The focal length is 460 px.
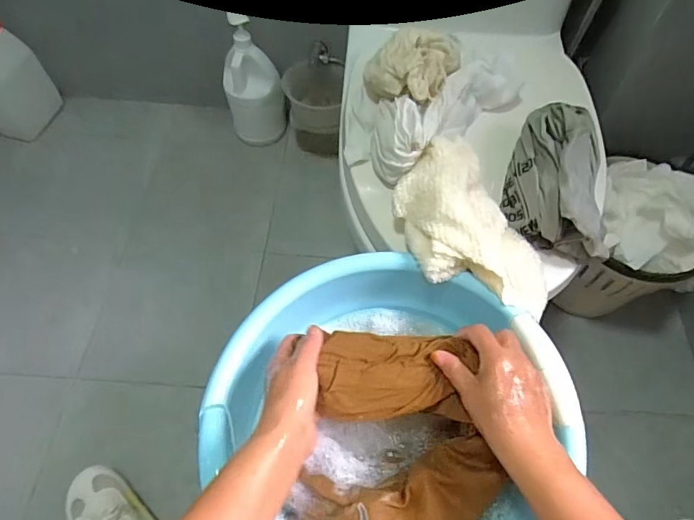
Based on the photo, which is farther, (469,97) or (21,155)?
(21,155)

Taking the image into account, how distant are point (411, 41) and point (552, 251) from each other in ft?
1.006

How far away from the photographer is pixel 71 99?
1248mm

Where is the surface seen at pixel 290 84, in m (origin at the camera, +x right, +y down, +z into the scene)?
(-0.128, -0.402, 1.075)

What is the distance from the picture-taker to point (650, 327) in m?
0.958

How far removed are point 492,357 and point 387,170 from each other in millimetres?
257

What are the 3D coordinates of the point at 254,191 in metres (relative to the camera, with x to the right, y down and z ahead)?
(-0.214, -0.160, 1.101)

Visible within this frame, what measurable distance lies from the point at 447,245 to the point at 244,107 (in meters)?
0.790

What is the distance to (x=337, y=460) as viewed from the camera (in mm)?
477

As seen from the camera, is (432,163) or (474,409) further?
(432,163)

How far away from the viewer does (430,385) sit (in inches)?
17.58

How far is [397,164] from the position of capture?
21.27 inches

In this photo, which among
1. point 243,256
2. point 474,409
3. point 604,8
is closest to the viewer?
point 474,409

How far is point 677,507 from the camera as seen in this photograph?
76.8 cm

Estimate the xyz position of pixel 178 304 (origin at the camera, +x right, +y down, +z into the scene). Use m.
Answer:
(-0.341, 0.090, 0.973)

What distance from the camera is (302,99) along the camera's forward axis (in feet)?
3.573

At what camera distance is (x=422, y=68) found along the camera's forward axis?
544 millimetres

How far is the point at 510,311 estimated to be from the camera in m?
0.476

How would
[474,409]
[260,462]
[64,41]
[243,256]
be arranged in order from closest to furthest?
1. [260,462]
2. [474,409]
3. [243,256]
4. [64,41]

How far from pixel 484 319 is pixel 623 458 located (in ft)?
1.809

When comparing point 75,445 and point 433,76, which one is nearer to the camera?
point 433,76

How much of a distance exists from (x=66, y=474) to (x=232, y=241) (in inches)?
20.29

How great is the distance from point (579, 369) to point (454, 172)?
0.586 metres
